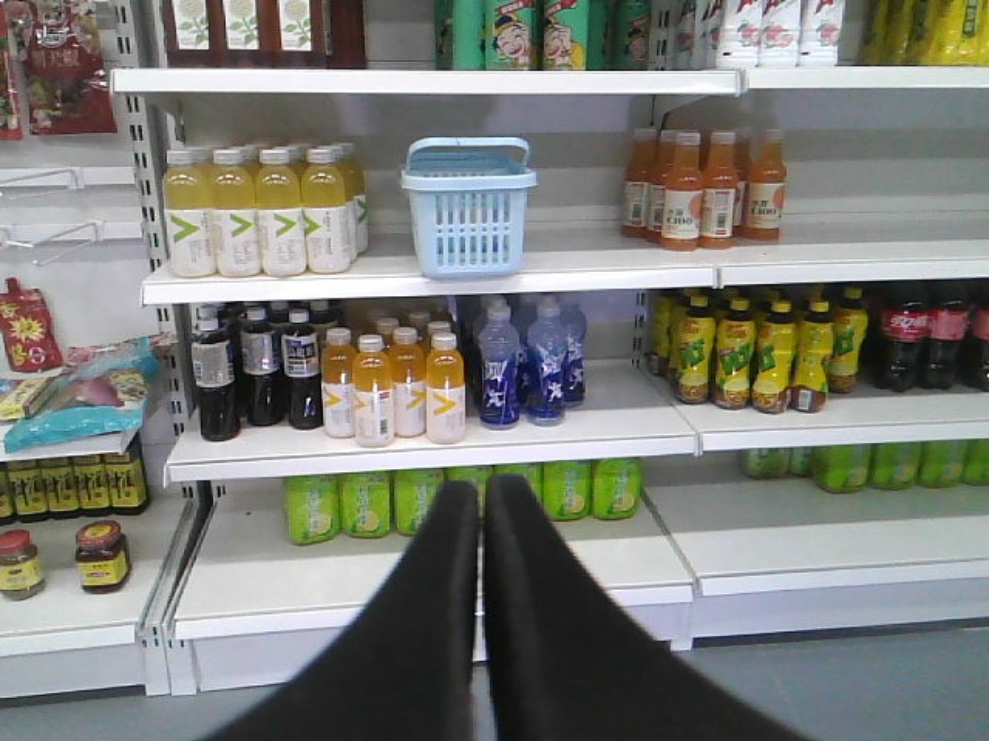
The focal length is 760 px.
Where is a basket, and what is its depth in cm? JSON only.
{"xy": [469, 189], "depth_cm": 107.5}
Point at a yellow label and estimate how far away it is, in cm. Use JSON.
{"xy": [98, 571], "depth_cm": 127.6}
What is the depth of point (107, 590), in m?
1.297
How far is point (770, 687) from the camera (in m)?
1.312
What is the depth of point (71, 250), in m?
1.405
